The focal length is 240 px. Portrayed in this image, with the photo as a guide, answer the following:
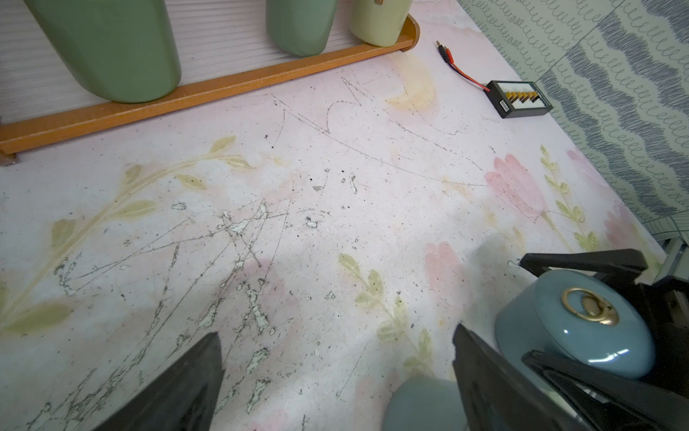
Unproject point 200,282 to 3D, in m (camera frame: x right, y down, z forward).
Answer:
(-0.106, 0.052, 0.183)

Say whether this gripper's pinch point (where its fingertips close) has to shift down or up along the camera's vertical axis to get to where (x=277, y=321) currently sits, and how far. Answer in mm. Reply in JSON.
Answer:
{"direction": "down", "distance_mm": 32}

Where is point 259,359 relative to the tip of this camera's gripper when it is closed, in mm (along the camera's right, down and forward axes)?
(-59, 51, 80)

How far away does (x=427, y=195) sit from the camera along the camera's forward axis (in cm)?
29.6

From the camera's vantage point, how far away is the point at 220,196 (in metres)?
0.214

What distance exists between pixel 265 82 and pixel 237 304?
0.209 meters

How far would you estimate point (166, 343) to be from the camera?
0.534 feet

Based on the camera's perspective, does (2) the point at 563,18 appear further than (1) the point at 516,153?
Yes

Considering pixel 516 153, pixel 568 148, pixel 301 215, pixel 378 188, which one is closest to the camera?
pixel 301 215

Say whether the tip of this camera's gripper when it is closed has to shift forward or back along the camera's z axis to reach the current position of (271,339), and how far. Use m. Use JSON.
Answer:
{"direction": "forward", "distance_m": 0.088}

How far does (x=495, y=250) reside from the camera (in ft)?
0.964

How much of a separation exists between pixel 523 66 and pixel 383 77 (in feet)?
1.500

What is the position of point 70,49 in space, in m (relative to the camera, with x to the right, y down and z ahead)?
(-0.175, -0.098, 0.157)

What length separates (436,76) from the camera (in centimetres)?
41.6

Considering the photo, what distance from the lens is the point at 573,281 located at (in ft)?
0.632

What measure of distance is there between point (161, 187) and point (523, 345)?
13.07 inches

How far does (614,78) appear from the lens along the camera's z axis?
46.9 cm

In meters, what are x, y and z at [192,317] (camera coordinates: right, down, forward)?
(-0.105, 0.072, 0.173)

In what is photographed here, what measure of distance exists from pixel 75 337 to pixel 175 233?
7.8 cm

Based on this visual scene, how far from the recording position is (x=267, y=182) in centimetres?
23.4

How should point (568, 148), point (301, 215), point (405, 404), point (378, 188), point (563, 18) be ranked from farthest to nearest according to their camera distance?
point (563, 18)
point (568, 148)
point (378, 188)
point (301, 215)
point (405, 404)

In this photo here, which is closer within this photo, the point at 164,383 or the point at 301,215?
the point at 164,383

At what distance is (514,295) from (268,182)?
0.965ft

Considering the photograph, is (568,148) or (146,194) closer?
(146,194)

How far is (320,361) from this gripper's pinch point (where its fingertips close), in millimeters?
111

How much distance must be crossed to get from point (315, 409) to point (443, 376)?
0.115m

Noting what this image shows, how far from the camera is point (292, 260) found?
8.33 inches
